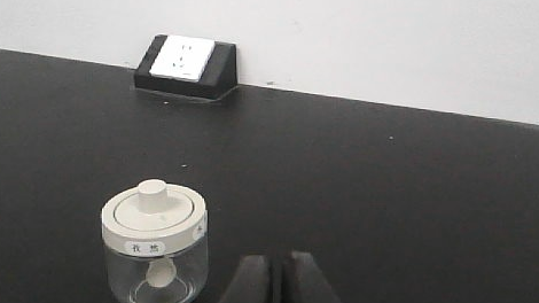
Operator: Find the depth of the white wall socket near (182, 57). (Unit: m)
Robot: 0.920
Operator: Determine the physical width of the white wall socket near (182, 57). (Unit: m)
Robot: 0.084
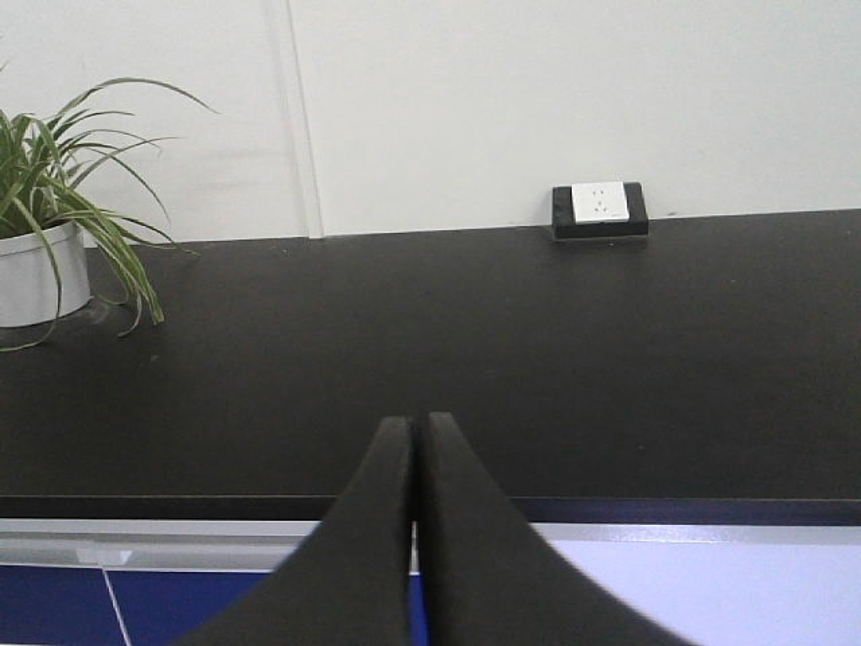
Operator: Find the depth of the white wall socket near (599, 201). (Unit: m)
Robot: 1.104
